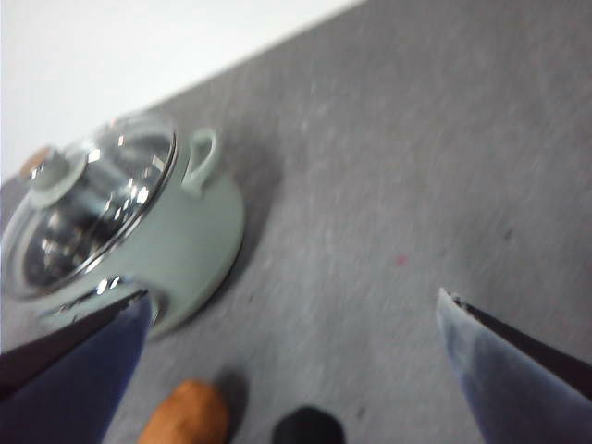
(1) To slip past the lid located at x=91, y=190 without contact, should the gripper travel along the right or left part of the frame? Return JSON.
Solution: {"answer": "right"}
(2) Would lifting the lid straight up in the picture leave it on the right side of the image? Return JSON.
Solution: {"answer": "no"}
